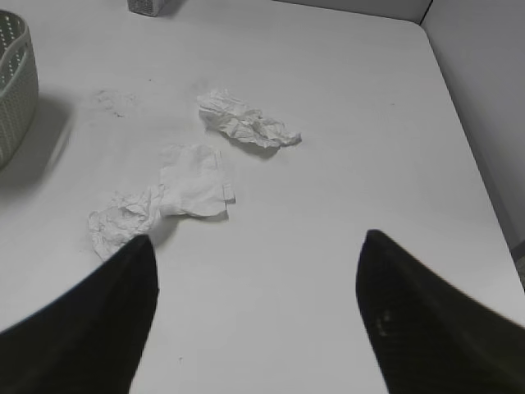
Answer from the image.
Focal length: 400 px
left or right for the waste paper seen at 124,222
Left

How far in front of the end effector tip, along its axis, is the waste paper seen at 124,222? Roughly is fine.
Roughly 20 cm

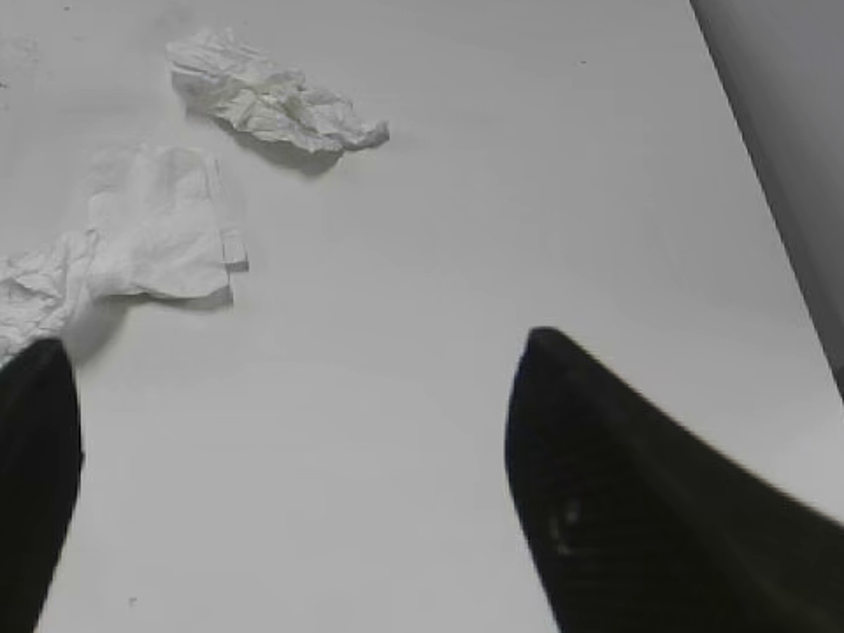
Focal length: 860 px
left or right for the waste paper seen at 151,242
Left

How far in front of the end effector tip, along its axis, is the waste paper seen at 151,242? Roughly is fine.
Roughly 24 cm

